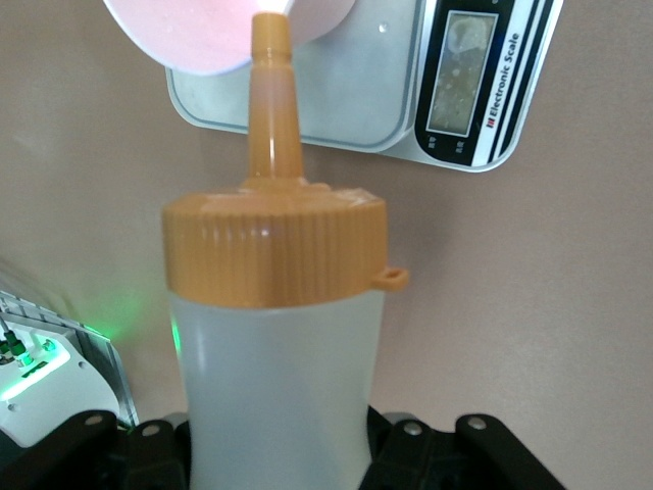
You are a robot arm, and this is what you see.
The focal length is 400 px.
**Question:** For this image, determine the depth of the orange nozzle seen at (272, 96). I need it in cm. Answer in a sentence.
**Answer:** The distance between the lens and the orange nozzle seen at (272, 96) is 17 cm.

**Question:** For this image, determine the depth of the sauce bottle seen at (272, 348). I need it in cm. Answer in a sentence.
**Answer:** The distance between the lens and the sauce bottle seen at (272, 348) is 10 cm.

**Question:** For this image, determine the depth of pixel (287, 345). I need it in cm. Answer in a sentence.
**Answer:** The distance between the lens and pixel (287, 345) is 10 cm.

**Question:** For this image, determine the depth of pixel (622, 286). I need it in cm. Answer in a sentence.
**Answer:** The distance between the lens and pixel (622, 286) is 22 cm.

